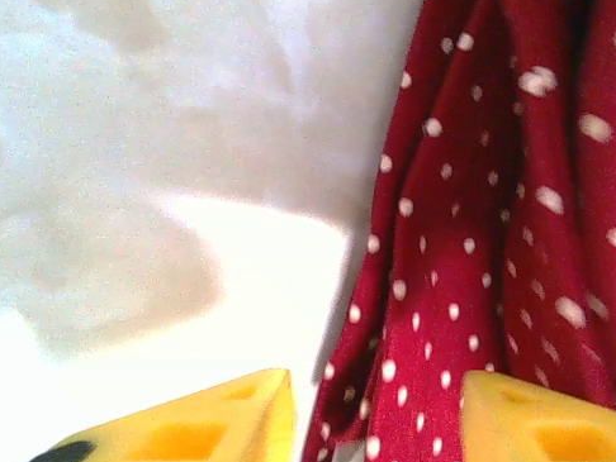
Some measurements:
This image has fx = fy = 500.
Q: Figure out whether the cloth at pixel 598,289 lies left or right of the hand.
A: right
